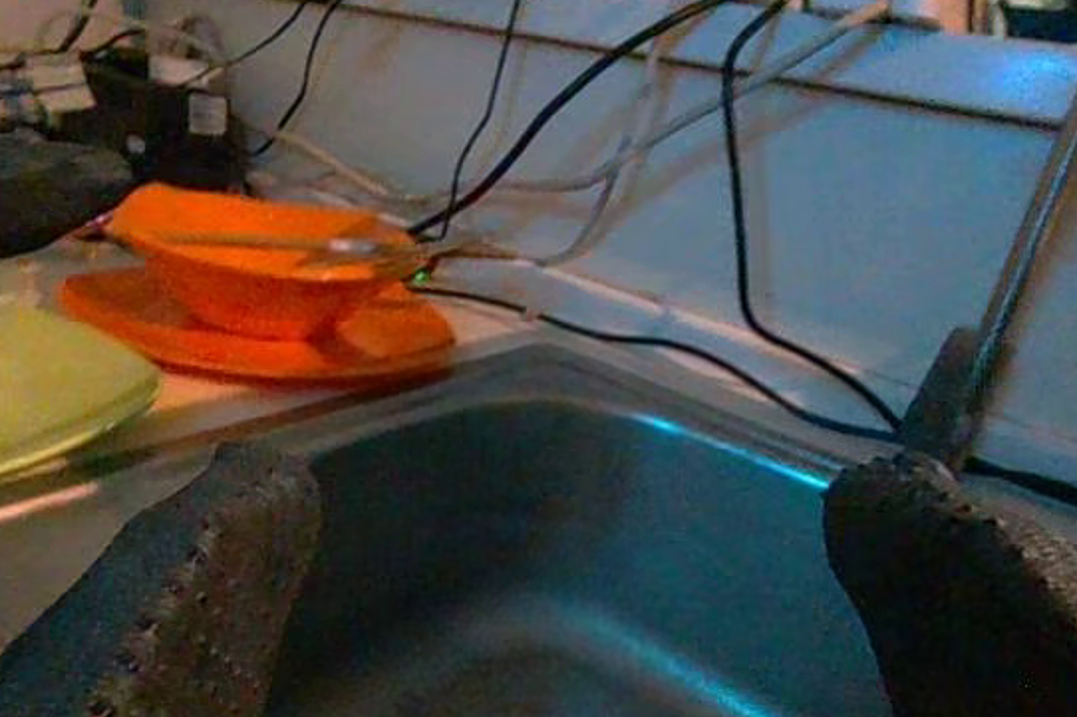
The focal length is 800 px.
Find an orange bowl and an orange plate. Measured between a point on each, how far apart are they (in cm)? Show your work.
Orange bowl: at (255, 292), depth ≈ 41.7 cm
Orange plate: at (392, 336), depth ≈ 48.6 cm
Gap across the image ≈ 6.3 cm
Depth gap = 48.6 - 41.7 = 6.9 cm
Total distance = sqrt(gap across the image^2 + depth gap^2) = sqrt(6.3^2 + 6.9^2) = 9.3 cm
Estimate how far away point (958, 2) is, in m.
0.416
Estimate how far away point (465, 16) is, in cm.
57.8
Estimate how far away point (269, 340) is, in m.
0.454
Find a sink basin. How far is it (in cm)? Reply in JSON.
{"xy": [577, 666], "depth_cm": 49.4}
